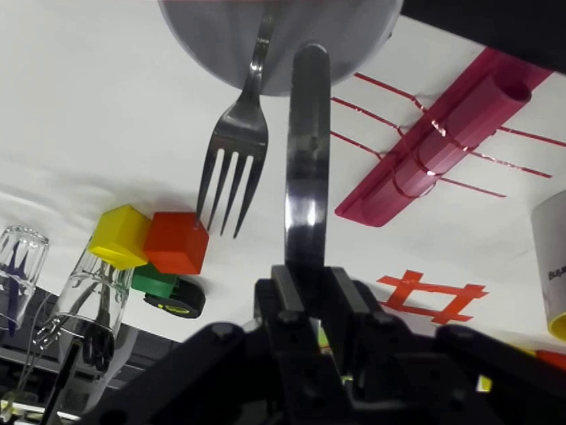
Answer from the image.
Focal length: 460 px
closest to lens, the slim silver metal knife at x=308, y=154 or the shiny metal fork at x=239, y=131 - The slim silver metal knife.
